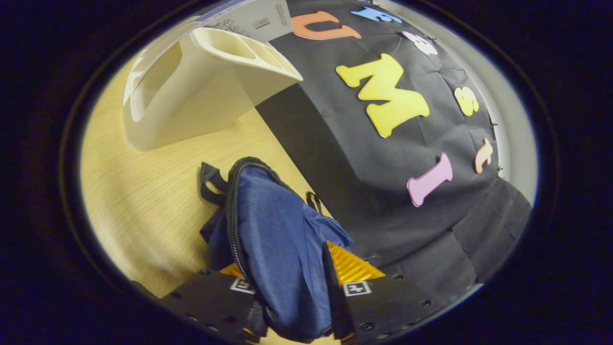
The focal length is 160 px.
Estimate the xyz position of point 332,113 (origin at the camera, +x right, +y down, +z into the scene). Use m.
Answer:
(0.106, -0.315, 0.529)

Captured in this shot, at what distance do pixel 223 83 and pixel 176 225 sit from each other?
0.18 metres

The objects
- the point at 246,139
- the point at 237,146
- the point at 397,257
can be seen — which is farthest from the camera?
the point at 397,257

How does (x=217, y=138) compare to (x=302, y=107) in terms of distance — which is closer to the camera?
(x=217, y=138)

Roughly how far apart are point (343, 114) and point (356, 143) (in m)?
0.14

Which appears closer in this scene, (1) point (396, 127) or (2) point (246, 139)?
(2) point (246, 139)

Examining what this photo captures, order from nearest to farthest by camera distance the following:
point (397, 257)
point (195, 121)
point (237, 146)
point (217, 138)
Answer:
point (195, 121) < point (217, 138) < point (237, 146) < point (397, 257)

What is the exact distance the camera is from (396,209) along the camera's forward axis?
64.6cm

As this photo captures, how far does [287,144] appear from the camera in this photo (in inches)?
23.21

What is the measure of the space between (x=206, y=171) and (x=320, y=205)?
20.55 inches

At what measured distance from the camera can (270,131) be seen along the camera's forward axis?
22.51 inches

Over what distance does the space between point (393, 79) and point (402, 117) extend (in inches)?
8.27

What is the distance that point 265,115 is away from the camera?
0.55m

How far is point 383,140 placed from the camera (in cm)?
55.2

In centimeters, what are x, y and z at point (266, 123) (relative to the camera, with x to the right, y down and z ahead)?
(-14.9, -27.9, 55.7)

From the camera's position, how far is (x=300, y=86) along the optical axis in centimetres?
49.2

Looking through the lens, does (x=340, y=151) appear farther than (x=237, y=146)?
Yes

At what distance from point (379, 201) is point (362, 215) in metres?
0.11

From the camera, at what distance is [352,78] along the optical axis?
46.9 centimetres

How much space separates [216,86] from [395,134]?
2.112 feet

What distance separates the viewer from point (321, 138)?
0.57 metres

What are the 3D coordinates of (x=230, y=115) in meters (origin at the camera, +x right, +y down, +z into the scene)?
(-0.134, -0.146, 0.233)

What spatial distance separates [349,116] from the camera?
53.0 cm
